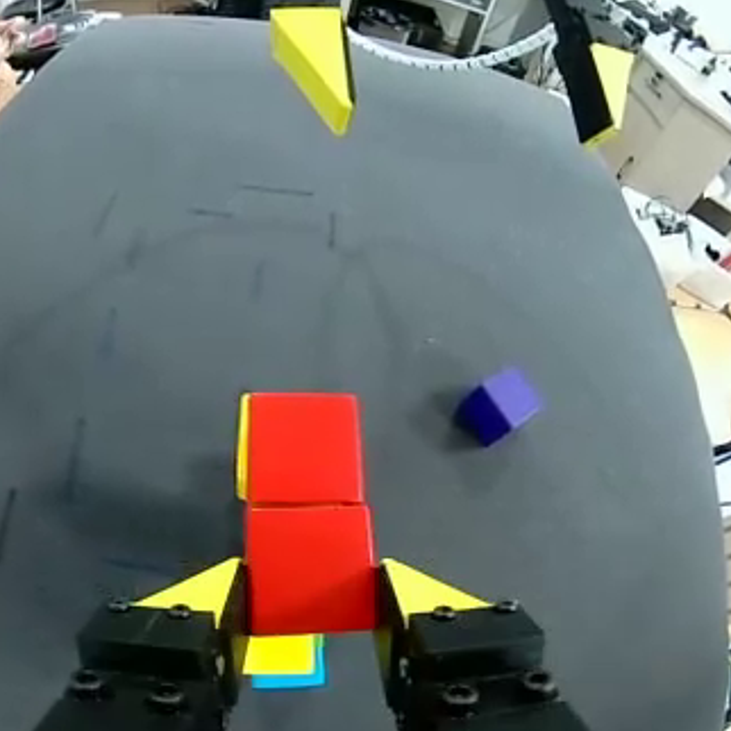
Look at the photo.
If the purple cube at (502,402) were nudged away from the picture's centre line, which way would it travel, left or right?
right
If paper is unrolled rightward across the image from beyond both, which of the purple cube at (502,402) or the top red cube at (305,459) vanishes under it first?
the top red cube
